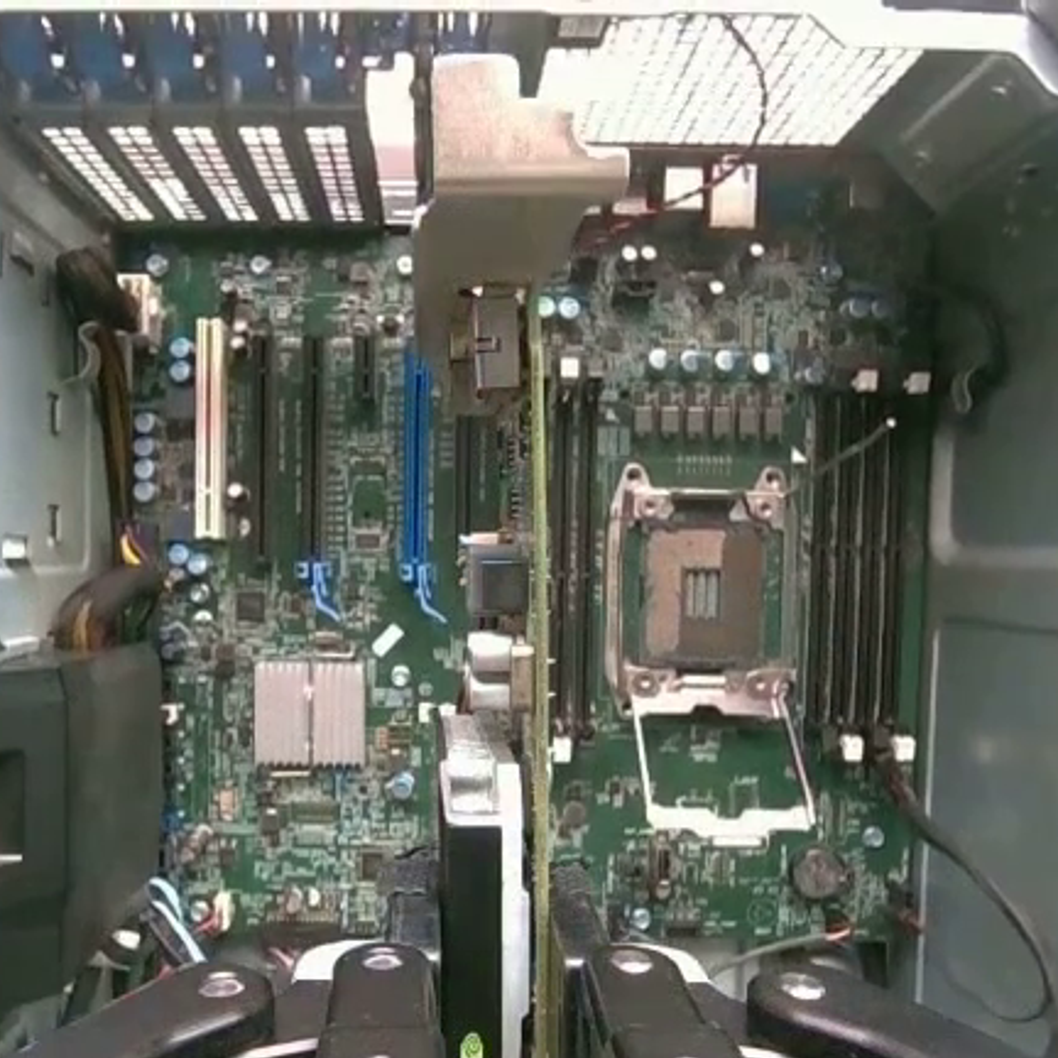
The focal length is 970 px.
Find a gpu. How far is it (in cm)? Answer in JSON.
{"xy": [476, 929], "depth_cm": 12.2}
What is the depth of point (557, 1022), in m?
0.12
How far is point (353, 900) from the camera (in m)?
0.40
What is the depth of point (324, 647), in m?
0.39
